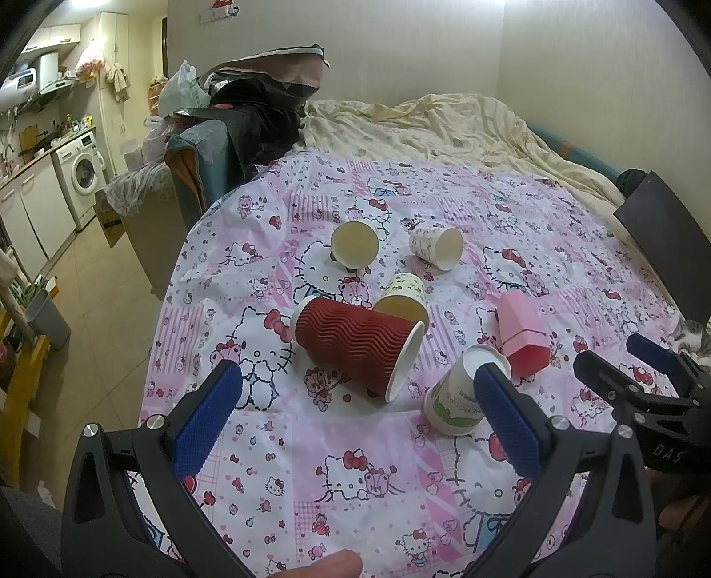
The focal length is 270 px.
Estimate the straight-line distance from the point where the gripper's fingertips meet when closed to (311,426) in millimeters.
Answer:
160

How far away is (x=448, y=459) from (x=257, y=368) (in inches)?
8.90

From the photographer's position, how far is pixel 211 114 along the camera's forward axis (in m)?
0.521

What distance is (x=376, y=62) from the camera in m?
1.190

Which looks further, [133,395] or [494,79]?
[494,79]

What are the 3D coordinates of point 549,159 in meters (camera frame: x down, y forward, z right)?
(-0.572, 0.919, 0.876)

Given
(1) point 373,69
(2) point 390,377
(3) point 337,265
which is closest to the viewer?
(2) point 390,377

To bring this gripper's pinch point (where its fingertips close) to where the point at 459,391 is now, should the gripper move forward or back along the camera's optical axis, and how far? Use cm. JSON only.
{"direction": "forward", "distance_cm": 8.8}

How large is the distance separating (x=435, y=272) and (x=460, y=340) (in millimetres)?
133

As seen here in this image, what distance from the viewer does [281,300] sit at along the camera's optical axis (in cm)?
35.7

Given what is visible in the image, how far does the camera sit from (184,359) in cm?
28.4

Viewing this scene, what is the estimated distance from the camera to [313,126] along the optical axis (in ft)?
3.589

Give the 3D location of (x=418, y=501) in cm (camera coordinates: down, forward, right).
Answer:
(19.7, 18.8, 5.6)

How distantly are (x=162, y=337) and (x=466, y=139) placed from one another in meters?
1.388

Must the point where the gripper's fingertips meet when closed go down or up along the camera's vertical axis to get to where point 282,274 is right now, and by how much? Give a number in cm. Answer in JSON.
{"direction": "up", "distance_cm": 5.0}

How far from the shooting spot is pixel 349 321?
0.265 metres

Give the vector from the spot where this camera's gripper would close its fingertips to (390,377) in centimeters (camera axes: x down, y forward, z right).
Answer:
(4.5, 9.7, 2.9)

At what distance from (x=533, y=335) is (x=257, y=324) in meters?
0.339

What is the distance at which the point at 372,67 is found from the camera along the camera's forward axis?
1.213 meters

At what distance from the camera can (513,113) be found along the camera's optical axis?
113.4 cm

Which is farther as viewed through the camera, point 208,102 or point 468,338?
point 208,102

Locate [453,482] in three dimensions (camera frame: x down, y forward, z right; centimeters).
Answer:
(18.9, 20.1, 9.3)

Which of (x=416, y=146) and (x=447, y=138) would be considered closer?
(x=416, y=146)

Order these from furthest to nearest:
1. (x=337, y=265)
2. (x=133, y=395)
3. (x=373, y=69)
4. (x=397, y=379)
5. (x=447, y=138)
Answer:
(x=373, y=69) > (x=447, y=138) > (x=133, y=395) > (x=337, y=265) > (x=397, y=379)

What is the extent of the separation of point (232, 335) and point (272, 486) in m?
0.182

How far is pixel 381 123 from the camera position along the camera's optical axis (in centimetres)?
121.5

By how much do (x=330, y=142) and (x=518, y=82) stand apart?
1.329 metres
